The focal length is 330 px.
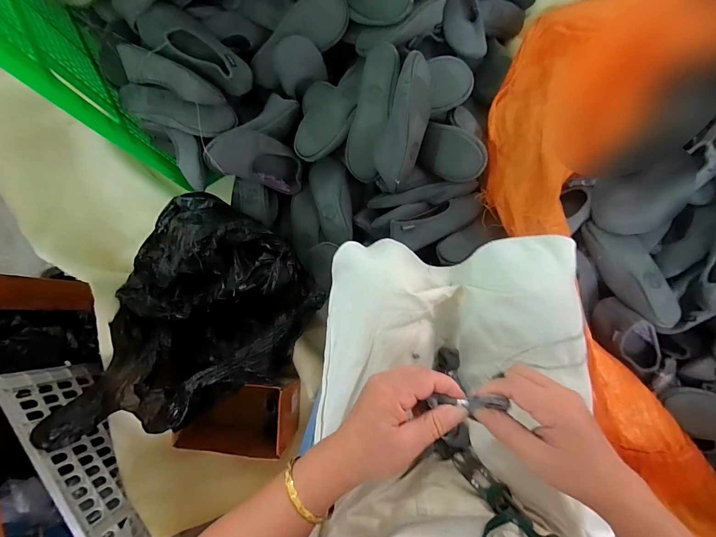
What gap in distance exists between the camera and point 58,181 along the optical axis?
885 mm

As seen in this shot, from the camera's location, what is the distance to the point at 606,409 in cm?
59.6

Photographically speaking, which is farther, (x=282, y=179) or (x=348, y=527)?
(x=282, y=179)

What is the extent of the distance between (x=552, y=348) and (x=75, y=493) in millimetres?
853

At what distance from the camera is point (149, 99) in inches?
27.10

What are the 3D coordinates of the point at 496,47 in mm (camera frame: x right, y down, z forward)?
(347, -554, 832)

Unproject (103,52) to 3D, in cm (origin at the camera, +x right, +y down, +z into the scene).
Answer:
(-54.2, -46.1, 70.8)

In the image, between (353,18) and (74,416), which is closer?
(74,416)

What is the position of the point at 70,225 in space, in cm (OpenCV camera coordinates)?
(-74.0, -11.1, 85.7)

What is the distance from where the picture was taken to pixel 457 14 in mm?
737

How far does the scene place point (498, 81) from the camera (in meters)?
0.767

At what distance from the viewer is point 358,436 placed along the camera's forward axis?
0.279 m

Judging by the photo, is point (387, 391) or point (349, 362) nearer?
point (387, 391)

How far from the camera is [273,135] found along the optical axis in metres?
0.729

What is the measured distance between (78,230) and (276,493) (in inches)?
35.77

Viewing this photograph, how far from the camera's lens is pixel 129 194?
882 mm

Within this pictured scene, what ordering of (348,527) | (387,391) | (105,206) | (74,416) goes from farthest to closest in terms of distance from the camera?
(105,206)
(74,416)
(348,527)
(387,391)

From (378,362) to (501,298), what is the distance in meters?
0.163

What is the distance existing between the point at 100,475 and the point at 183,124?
2.399ft

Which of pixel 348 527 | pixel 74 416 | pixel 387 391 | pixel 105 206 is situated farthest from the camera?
pixel 105 206

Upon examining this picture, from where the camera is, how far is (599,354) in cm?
56.1

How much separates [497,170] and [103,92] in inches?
32.52

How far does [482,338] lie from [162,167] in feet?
2.628
